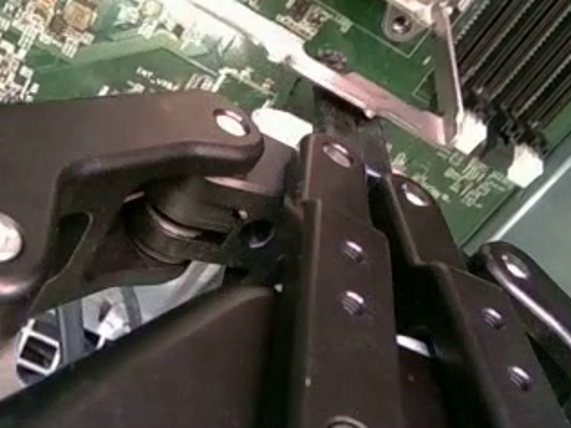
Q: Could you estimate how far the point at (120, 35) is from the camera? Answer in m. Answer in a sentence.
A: Along the camera's viewing axis, the point at (120, 35) is 0.197 m out.
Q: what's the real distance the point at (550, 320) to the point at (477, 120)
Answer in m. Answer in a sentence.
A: The actual distance between the point at (550, 320) and the point at (477, 120) is close to 0.093 m.
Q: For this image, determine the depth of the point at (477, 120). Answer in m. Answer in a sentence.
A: The estimated depth of the point at (477, 120) from the camera is 0.195 m.
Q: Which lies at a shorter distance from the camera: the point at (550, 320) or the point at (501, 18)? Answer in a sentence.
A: For the point at (550, 320) versus the point at (501, 18), closer to the camera is the point at (550, 320).
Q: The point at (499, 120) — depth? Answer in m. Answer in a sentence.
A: The point at (499, 120) lies at roughly 0.199 m from the camera.
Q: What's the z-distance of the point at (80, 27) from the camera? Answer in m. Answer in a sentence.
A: The picture puts the point at (80, 27) at a depth of 0.195 m.
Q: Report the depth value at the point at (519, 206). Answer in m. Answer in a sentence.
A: The camera sees the point at (519, 206) at a depth of 0.222 m.
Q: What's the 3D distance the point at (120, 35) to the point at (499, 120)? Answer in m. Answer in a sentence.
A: The 3D distance between the point at (120, 35) and the point at (499, 120) comes to 0.109 m.
